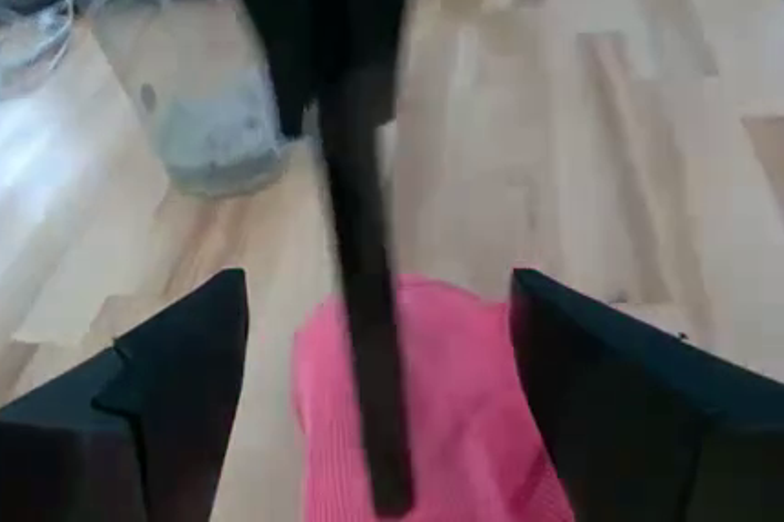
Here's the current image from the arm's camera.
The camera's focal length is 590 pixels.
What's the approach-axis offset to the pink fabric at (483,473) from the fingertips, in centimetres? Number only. 3.1
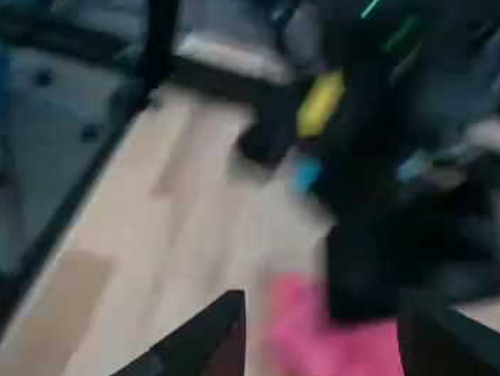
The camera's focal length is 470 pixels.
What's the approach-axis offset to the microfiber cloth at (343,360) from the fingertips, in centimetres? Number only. 22.5
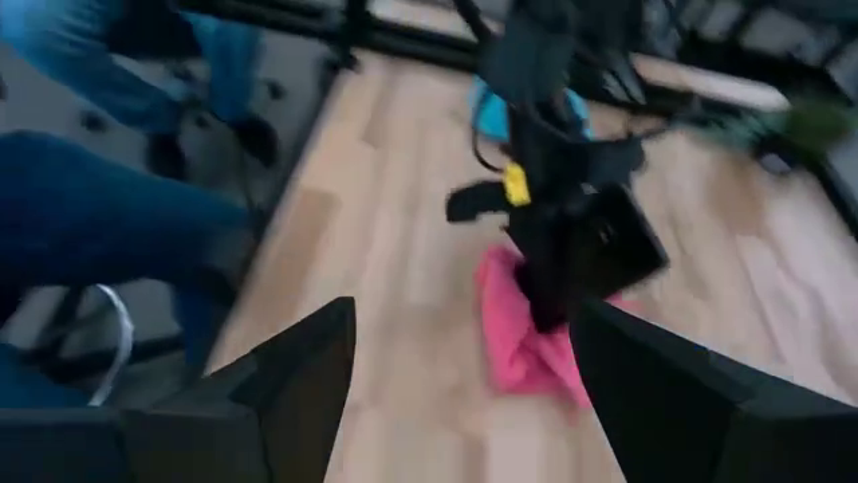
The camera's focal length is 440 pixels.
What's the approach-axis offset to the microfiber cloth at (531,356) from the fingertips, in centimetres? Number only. 23.6
